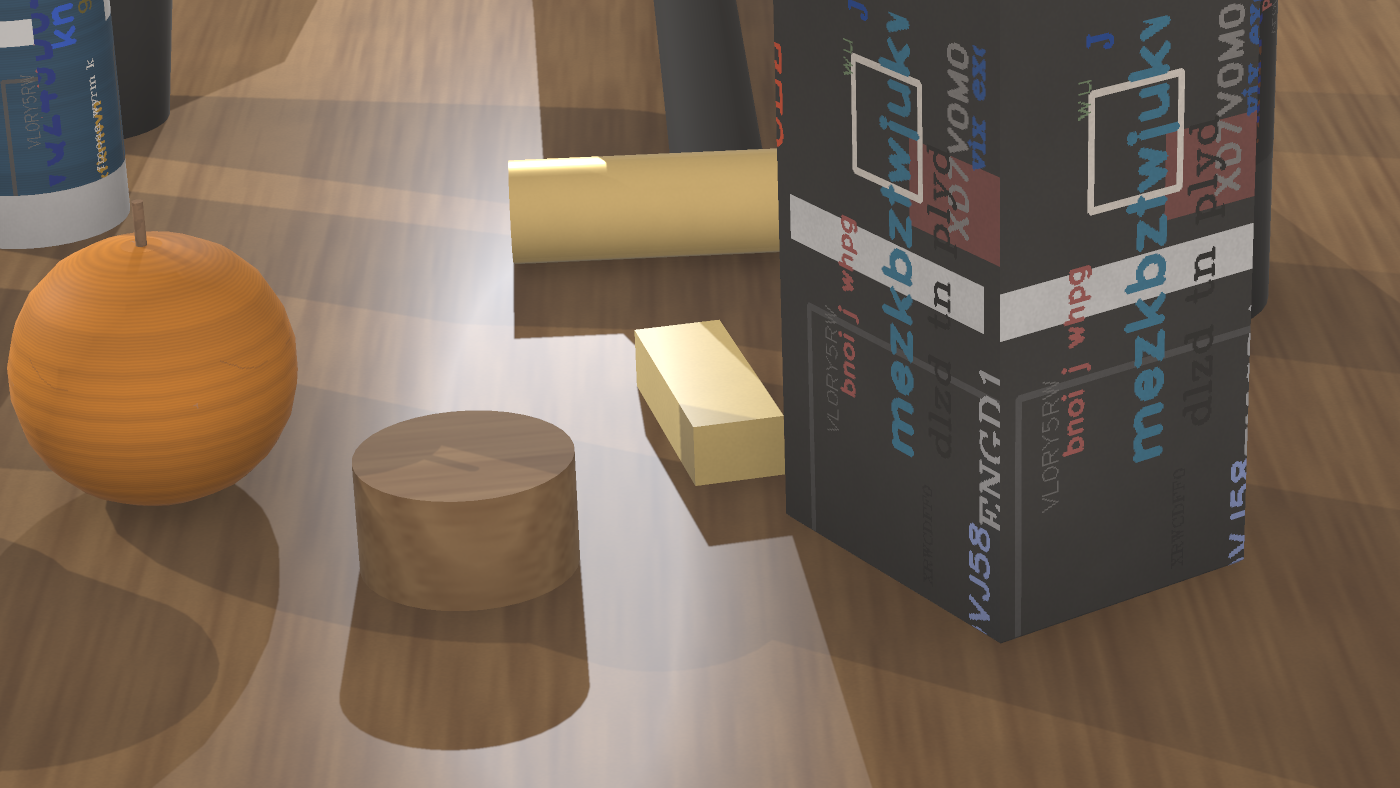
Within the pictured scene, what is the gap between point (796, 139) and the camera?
0.748m

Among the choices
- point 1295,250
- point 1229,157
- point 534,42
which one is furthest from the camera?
point 534,42

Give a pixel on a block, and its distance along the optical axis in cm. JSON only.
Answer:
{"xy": [709, 403], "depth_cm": 81.2}

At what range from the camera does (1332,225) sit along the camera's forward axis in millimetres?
943

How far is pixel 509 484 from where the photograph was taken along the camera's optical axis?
2.457 feet

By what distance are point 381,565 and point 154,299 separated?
7.8cm

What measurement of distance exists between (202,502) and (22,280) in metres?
0.155

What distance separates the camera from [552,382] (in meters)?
0.863

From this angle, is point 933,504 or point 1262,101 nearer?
point 933,504

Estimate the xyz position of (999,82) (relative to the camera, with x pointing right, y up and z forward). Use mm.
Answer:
(57, 59, 682)

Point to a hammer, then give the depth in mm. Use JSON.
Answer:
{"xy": [673, 189], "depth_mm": 922}

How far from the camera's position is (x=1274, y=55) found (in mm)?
868

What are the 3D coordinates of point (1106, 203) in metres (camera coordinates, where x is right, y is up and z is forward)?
(0.080, 0.037, 0.707)

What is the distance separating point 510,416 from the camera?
2.564 feet

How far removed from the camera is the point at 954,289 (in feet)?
2.337

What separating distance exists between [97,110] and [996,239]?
0.342 meters

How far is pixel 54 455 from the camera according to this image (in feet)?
2.577

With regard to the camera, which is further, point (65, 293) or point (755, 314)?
point (755, 314)

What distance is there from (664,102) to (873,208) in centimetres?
28.8
